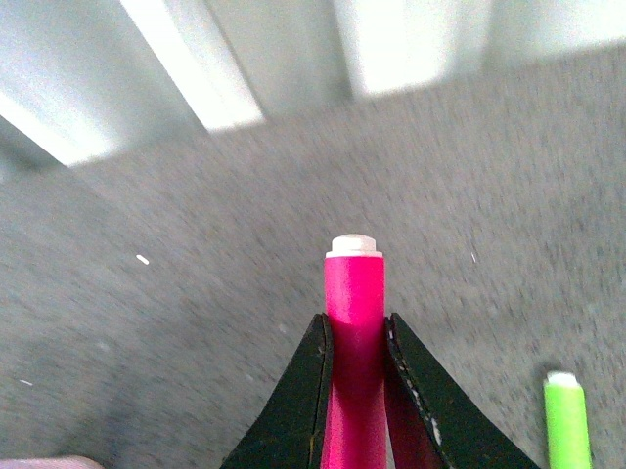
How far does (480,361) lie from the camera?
198 millimetres

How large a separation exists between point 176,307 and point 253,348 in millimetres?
67

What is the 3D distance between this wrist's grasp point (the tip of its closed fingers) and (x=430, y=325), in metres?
0.13

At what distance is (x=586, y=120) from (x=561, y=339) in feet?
0.47

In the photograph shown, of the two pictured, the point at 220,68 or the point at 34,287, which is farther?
the point at 34,287

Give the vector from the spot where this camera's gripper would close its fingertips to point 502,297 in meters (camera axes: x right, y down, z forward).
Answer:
(0.095, 0.009, 0.110)

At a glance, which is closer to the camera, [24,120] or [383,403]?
[383,403]

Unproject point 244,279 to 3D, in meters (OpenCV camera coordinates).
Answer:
(-0.046, 0.027, 0.260)

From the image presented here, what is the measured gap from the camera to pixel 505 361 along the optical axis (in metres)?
0.20

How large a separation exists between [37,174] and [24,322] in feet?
0.53

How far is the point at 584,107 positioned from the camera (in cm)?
25.0

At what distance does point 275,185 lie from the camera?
290mm

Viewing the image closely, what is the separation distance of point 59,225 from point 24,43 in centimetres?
14.2

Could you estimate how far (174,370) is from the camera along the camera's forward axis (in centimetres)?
24.3

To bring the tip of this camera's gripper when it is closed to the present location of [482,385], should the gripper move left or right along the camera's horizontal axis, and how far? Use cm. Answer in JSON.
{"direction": "right", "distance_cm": 7.7}

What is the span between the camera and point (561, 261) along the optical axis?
0.21m

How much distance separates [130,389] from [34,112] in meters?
0.22

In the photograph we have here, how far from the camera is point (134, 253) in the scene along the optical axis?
11.68 inches

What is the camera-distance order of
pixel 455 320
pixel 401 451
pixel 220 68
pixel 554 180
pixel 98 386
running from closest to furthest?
pixel 401 451 → pixel 455 320 → pixel 554 180 → pixel 98 386 → pixel 220 68

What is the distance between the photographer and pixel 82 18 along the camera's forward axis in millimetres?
289

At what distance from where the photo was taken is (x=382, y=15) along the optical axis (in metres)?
0.25

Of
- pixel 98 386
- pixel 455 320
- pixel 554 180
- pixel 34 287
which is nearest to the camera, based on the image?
pixel 455 320

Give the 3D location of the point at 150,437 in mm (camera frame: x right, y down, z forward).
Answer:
(-96, 117, 227)

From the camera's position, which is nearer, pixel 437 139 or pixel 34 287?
pixel 437 139

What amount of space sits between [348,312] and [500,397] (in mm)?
143

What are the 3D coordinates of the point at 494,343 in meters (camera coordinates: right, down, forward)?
(0.094, 0.054, 0.200)

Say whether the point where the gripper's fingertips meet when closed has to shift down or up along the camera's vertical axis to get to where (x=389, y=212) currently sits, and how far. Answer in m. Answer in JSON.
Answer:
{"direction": "up", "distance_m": 0.040}
